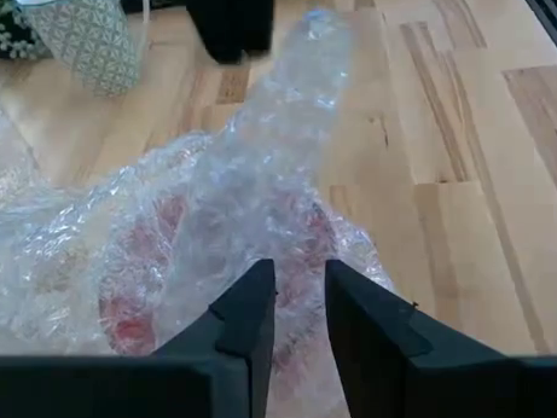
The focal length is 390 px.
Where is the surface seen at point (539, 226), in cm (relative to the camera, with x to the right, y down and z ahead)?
(16.3, 1.1, 24.8)

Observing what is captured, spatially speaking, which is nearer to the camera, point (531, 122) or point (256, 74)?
point (531, 122)

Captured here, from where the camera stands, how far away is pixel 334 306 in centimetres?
9.0

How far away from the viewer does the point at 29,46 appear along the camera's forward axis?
1.574 feet

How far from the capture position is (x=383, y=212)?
0.272 metres

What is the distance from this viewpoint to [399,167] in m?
0.293

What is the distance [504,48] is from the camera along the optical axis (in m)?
0.353

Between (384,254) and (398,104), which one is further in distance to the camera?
(398,104)

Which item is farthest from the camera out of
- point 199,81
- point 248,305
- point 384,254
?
point 199,81

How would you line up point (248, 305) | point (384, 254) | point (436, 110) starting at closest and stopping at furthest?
point (248, 305)
point (384, 254)
point (436, 110)

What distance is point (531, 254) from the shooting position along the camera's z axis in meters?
0.239

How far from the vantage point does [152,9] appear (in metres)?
0.530

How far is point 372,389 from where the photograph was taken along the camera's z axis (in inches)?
2.71

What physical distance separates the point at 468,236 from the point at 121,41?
355 millimetres

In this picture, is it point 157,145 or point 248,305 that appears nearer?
point 248,305

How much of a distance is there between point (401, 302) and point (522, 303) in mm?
186

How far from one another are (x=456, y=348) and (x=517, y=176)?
10.02 inches

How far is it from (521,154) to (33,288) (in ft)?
1.182

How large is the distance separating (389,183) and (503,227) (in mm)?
78

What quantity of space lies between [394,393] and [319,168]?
252 millimetres

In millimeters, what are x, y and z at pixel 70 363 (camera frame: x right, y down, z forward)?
(-19, 14, 34)

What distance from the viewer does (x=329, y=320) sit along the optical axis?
0.096 meters

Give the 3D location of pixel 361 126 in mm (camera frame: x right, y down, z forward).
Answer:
(68, -68, 325)
